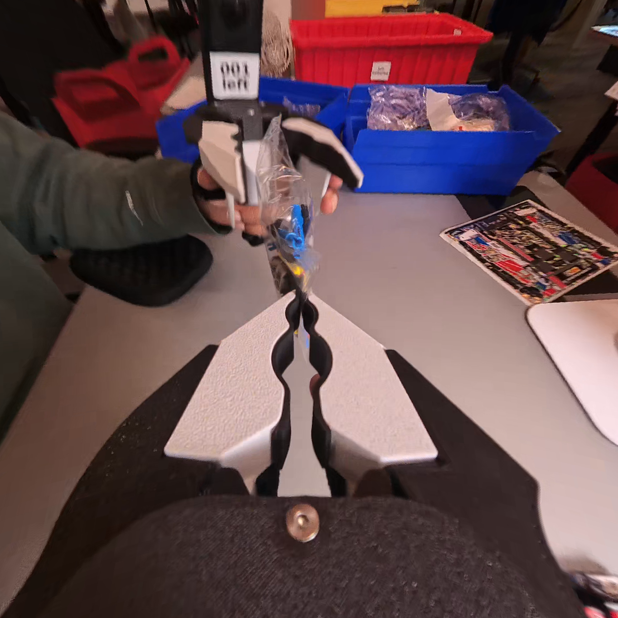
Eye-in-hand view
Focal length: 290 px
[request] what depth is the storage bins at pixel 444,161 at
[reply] 457 mm.
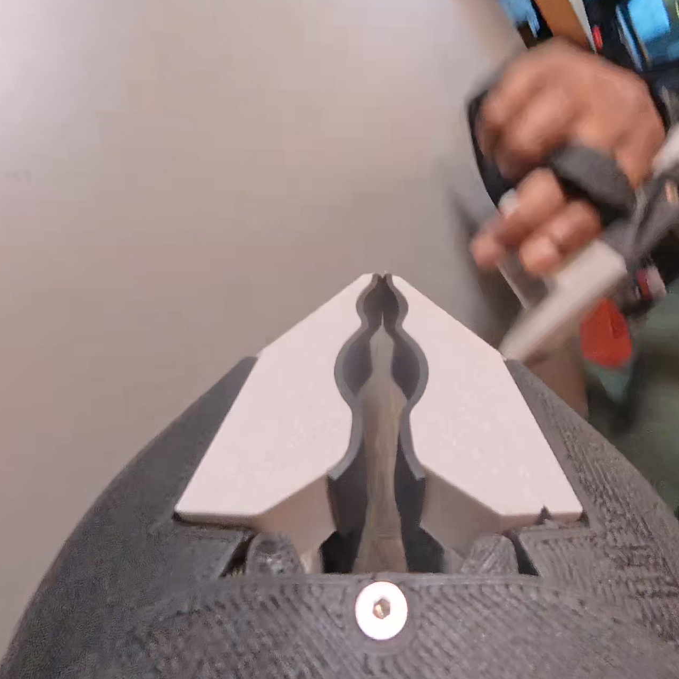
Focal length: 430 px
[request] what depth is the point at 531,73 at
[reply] 195 mm.
